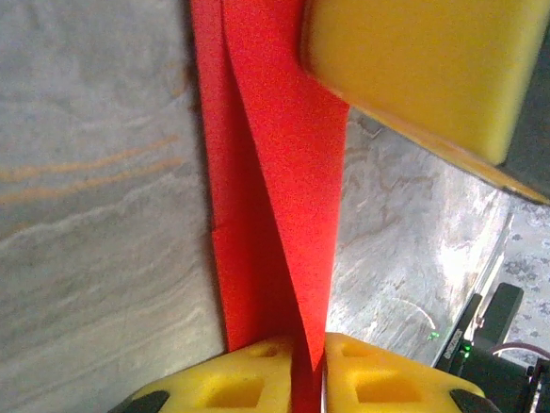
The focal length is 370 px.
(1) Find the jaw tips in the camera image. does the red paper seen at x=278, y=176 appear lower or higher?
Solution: The red paper seen at x=278, y=176 is higher in the camera image.
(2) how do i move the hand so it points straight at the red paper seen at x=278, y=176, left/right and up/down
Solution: I'd say 0.6 centimeters left and 4.7 centimeters up.
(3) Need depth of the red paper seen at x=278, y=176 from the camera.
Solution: 7.3 centimeters from the camera.
